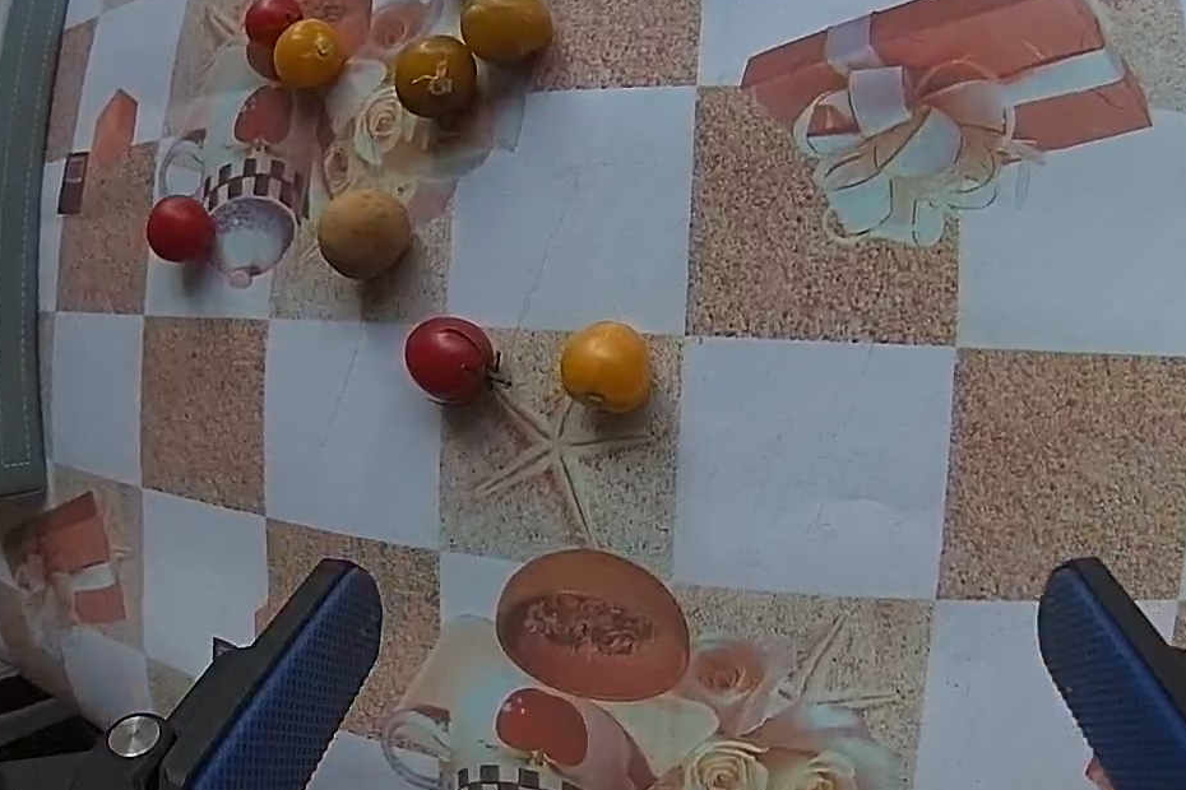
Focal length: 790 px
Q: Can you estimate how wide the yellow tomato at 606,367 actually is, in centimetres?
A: 2.2 cm
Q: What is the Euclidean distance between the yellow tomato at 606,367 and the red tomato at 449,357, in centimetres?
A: 4.0 cm
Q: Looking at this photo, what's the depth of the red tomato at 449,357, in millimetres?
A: 184 mm
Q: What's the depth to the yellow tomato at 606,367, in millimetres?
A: 178 mm
